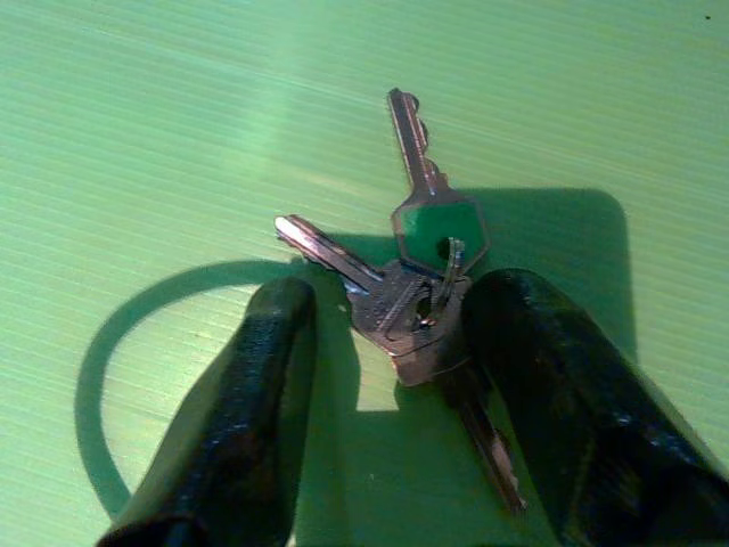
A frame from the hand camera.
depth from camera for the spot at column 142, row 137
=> 0.116 m
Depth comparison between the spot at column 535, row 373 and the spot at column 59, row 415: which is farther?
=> the spot at column 59, row 415
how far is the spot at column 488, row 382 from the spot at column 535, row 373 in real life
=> 0.033 m
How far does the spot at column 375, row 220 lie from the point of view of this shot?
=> 0.107 m
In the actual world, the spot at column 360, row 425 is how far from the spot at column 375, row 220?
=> 0.045 m
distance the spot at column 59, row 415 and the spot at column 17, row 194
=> 0.056 m
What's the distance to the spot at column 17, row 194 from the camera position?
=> 0.115 m
